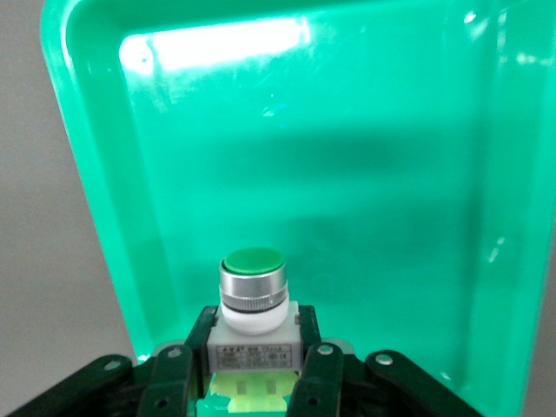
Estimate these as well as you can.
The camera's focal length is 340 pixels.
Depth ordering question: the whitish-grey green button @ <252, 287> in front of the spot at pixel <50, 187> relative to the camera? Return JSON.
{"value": true}
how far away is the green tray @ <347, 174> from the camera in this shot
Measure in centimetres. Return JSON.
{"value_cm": 21.2}
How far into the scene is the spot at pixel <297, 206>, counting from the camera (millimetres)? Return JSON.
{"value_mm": 220}
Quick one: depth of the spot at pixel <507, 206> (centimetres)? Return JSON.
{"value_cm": 20.2}
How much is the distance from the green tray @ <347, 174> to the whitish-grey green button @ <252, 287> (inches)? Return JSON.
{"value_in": 4.5}
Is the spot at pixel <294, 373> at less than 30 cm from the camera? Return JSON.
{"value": true}
